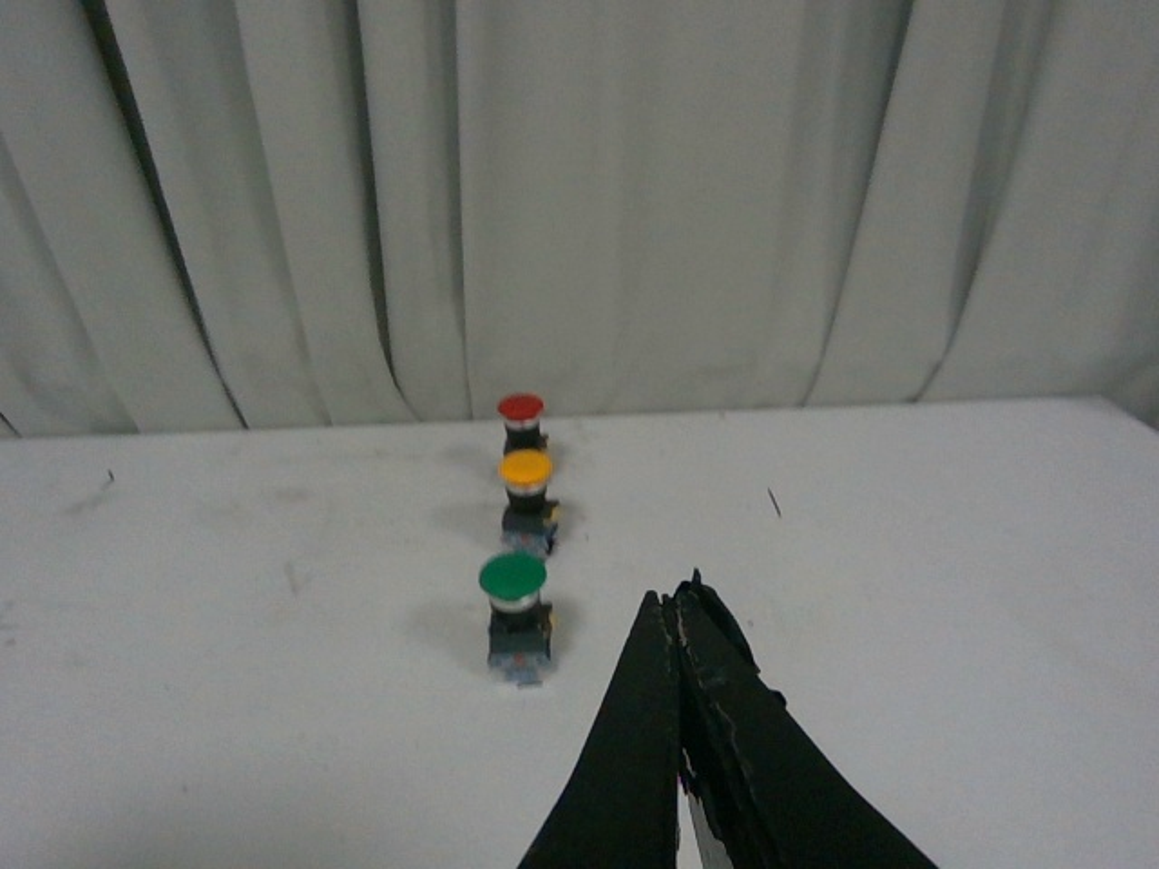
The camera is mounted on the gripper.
When the green button at pixel (509,578) and the round yellow-orange cap at pixel (526,469) are compared by distance to the camera, the closer is the green button.
For the green button at pixel (509,578), the width is 0.04 m.
The green button at pixel (509,578) and the round yellow-orange cap at pixel (526,469) are 0.12 m apart.
The red-capped button at pixel (526,406) has a depth from the camera of 0.58 m.
